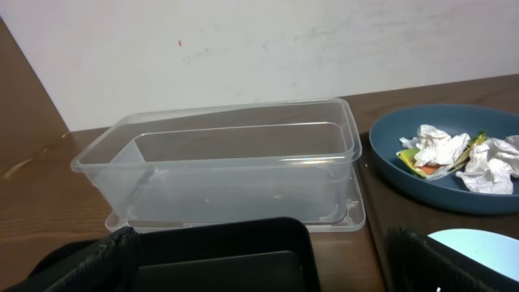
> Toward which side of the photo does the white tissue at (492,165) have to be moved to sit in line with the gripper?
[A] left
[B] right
A
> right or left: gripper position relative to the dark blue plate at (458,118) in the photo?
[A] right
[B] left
B
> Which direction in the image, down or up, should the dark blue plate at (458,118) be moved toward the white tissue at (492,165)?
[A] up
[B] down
B
